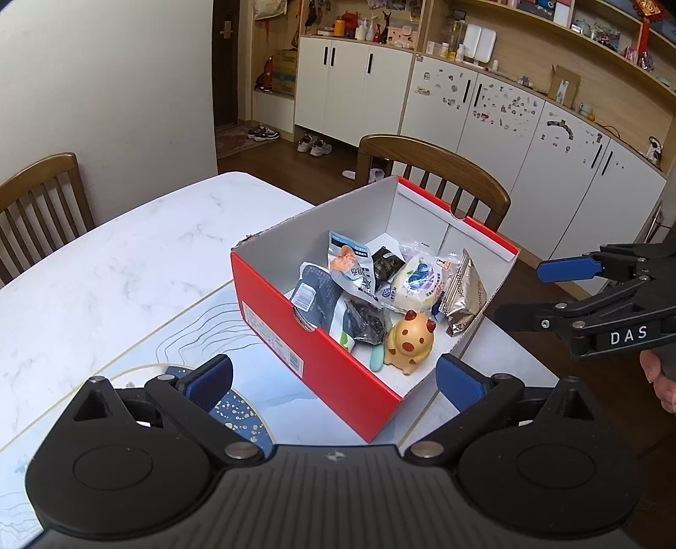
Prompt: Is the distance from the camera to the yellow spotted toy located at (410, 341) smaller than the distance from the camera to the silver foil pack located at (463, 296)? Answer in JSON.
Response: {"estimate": true}

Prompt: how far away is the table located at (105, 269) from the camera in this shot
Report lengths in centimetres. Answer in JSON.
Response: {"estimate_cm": 33}

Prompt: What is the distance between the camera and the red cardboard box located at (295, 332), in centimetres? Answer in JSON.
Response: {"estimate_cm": 22}

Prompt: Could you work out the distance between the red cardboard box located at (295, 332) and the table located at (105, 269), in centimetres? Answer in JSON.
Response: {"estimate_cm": 39}

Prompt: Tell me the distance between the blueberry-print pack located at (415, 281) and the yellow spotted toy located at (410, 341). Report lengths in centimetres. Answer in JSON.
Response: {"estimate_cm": 9}

